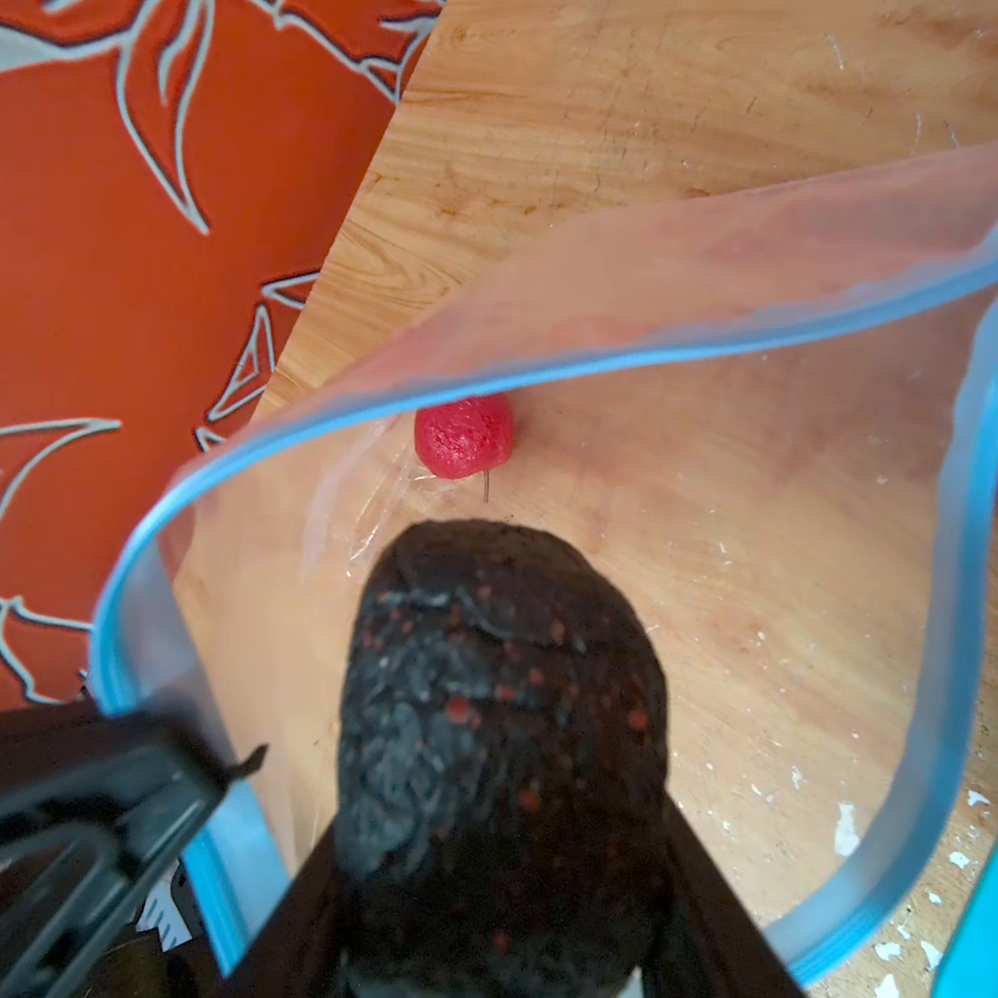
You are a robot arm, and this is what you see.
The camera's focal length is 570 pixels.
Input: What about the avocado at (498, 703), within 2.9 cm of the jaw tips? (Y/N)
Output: N.
